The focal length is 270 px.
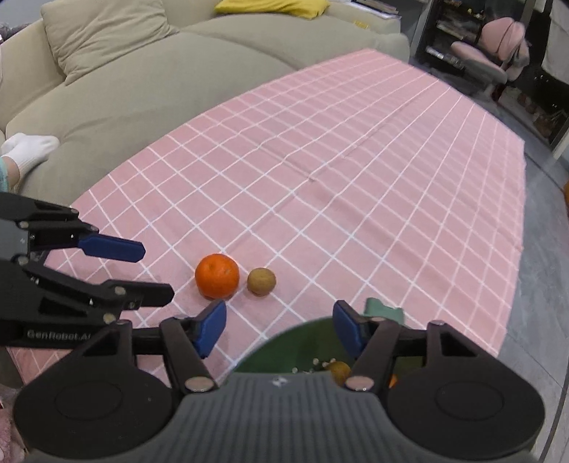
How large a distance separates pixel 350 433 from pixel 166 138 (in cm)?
45.0

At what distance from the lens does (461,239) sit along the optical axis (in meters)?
0.33

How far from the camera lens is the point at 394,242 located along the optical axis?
315 mm

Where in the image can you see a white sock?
(29,150)

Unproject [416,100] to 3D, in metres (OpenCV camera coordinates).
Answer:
(0.318, -0.319, 0.551)

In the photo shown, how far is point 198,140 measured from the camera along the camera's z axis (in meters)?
0.39

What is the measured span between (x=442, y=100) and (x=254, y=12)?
0.84m

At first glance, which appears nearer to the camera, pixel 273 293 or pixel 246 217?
pixel 273 293

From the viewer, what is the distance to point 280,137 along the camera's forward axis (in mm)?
407

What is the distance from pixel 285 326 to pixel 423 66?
8.247 ft

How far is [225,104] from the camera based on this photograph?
458mm

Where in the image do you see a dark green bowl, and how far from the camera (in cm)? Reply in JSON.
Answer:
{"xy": [303, 345], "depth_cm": 18.6}

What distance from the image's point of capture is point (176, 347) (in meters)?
0.07

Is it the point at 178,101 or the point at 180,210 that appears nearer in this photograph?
the point at 180,210

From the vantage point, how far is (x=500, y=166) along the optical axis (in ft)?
1.49

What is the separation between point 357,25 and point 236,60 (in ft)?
2.58

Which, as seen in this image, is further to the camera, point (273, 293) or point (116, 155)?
point (116, 155)

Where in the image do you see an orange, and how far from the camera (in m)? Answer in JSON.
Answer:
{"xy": [217, 276], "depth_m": 0.239}

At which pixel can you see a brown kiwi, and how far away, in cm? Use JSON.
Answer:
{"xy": [261, 282], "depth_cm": 25.3}

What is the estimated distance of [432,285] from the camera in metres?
0.29

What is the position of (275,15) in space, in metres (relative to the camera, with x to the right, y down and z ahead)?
(-0.035, -0.882, 0.859)
